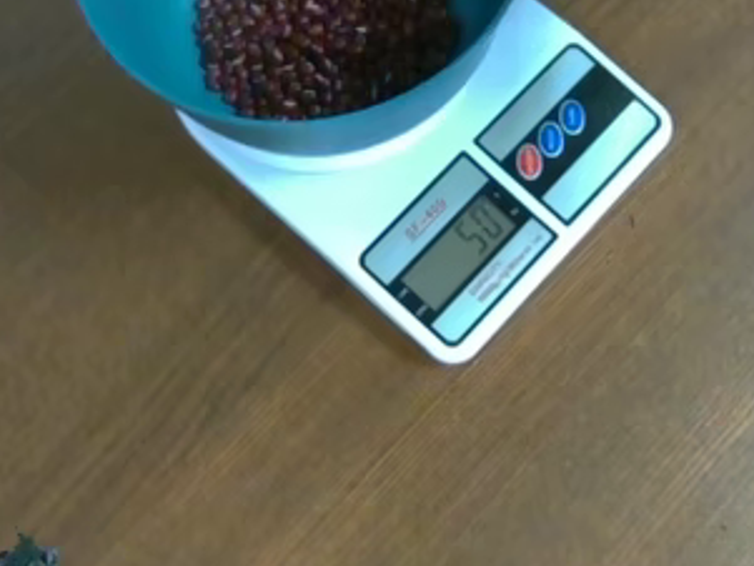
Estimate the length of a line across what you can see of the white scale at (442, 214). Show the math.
True span: about 15.2 cm
Opposite edges: (316, 248), (539, 5)
Span in the image = sqrt((539 - 316)^2 + (248 - 5)^2) = 330 px
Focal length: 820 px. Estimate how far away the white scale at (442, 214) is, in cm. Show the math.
Distance = focal length * true span / span in the image = 820 * 15.2 / 330 = 37.8 cm
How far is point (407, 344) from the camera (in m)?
0.356
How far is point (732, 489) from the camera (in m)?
0.339
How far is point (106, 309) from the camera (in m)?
0.362
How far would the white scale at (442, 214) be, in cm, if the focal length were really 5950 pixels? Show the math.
Distance = focal length * true span / span in the image = 5950 * 15.2 / 330 = 274.1 cm
